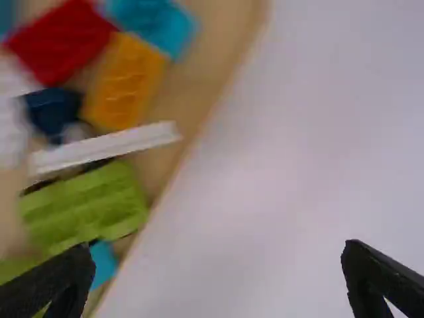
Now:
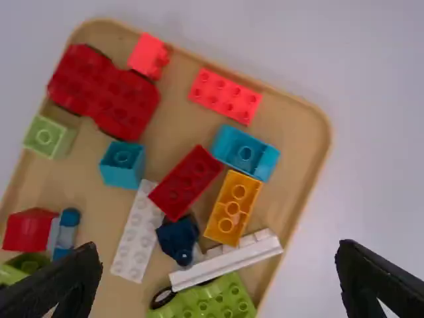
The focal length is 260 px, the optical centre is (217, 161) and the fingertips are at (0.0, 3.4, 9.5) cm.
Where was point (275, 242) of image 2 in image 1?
[167, 128]
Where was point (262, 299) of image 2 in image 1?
[158, 196]
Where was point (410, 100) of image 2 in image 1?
out of view
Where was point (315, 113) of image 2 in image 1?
out of view
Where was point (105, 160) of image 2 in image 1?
out of view
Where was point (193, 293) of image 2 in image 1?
[72, 183]
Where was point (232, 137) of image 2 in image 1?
out of view
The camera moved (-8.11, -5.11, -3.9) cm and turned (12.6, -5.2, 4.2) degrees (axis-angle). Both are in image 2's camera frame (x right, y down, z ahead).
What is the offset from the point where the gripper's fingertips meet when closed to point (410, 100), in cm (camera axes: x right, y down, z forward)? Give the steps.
In image 1: out of view, so can't triangulate
Depth by eye ~ 25.2 cm
Right of the camera ~ 19.0 cm
Down from the camera ~ -6.0 cm
From the fingertips = (right, down, depth) - fingertips = (19.0, -6.0, 25.2) - (0.0, 3.4, 9.5) = (19.0, -9.4, 15.7) cm
Would the fingertips close on that exact spot? no
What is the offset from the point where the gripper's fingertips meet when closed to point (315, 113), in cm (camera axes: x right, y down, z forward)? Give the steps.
In image 1: out of view, so can't triangulate
Depth by eye ~ 25.1 cm
Right of the camera = (x - centre x) * depth / focal length = (315 - 217) * 25.1 / 260 = 9.5 cm
Down from the camera = (y - centre y) * depth / focal length = (113 - 161) * 25.1 / 260 = -4.6 cm
From the fingertips = (right, down, depth) - fingertips = (9.5, -4.6, 25.1) - (0.0, 3.4, 9.5) = (9.5, -8.0, 15.6) cm
Would the fingertips close on that exact spot? no
